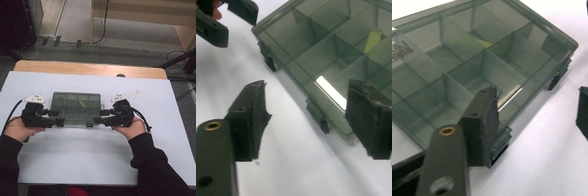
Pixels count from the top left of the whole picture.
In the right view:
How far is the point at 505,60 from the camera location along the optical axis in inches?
8.79

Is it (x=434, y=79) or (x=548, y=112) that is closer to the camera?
(x=434, y=79)

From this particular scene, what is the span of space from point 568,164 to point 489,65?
5.02 inches

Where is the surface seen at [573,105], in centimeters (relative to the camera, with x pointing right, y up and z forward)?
(10.3, -1.0, 20.6)

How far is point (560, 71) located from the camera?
0.187m

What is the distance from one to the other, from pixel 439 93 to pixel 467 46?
61mm

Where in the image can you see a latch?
(555, 79)

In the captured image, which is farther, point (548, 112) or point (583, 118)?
point (548, 112)

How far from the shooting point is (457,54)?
21.4 centimetres

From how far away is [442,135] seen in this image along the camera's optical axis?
2.82 inches

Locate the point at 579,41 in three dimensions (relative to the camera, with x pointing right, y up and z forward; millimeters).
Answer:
(153, 98, 282)

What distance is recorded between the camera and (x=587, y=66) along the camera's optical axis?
250mm

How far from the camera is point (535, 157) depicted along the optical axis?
0.542 ft

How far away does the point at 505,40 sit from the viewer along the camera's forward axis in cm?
19.5

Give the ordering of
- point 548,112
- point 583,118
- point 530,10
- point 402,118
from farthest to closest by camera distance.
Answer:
point 530,10, point 548,112, point 402,118, point 583,118

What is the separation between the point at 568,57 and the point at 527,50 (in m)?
0.047

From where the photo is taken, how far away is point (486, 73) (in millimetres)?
196

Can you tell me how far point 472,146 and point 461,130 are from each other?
0.036 ft
